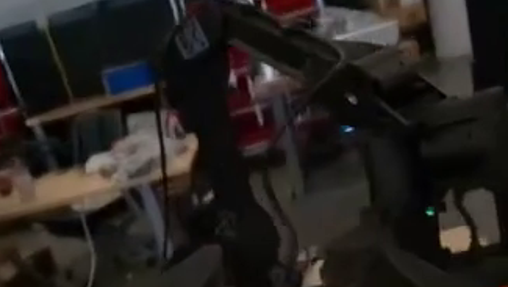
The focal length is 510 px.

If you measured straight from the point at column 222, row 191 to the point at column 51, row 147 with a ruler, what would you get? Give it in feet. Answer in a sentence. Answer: The real-world distance between the point at column 222, row 191 and the point at column 51, row 147 is approximately 9.1 ft.
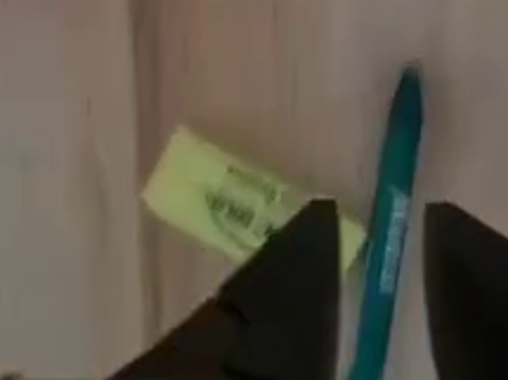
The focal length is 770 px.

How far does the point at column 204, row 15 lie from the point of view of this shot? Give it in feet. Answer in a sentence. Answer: Looking through the camera, the point at column 204, row 15 is about 0.6 ft away.
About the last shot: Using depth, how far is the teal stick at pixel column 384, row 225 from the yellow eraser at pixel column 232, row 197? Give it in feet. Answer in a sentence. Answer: distance from the teal stick at pixel column 384, row 225 to the yellow eraser at pixel column 232, row 197 is roughly 0.1 ft
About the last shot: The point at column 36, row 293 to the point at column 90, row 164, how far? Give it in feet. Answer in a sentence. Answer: The distance from the point at column 36, row 293 to the point at column 90, row 164 is 0.1 ft.
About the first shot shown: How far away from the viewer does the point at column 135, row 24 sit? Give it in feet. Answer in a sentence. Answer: The camera sees the point at column 135, row 24 at a depth of 14.7 ft.
